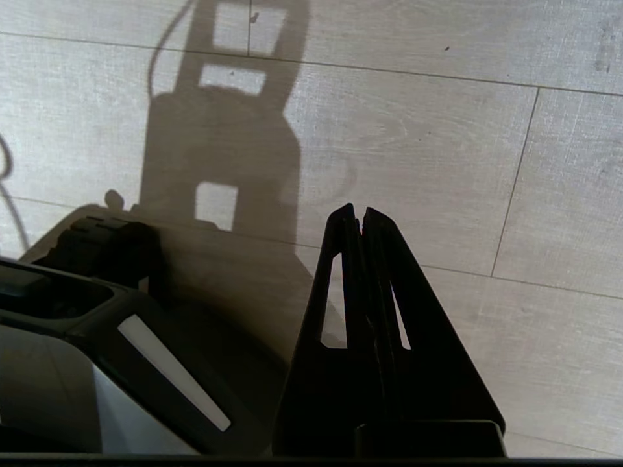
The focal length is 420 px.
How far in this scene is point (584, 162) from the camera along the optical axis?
0.397m

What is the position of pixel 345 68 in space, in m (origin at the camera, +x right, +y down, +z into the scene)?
(0.035, -0.167, 0.422)

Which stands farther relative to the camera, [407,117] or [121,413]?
[407,117]

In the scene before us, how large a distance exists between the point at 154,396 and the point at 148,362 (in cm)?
2.6

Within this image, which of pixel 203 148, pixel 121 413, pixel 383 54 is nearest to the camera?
pixel 121 413

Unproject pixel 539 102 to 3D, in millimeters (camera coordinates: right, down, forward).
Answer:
(218, -126, 390)

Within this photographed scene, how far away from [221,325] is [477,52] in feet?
1.420

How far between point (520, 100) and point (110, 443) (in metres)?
0.452

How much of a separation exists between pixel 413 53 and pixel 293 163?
167 mm

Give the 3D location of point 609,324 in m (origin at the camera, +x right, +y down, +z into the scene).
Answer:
(0.323, 0.099, 0.439)

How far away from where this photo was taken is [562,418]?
485 millimetres

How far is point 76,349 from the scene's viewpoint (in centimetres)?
28.0

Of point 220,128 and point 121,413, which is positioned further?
point 220,128

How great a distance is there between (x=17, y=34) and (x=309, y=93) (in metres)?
0.350

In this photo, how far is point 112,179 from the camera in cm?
52.3

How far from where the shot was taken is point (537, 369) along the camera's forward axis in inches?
18.64

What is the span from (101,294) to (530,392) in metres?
0.471

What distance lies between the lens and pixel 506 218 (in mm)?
431

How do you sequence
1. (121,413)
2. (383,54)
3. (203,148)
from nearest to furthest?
(121,413)
(383,54)
(203,148)

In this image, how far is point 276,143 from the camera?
462 mm

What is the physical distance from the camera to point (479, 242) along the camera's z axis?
44.4cm

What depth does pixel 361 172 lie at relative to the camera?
1.480ft
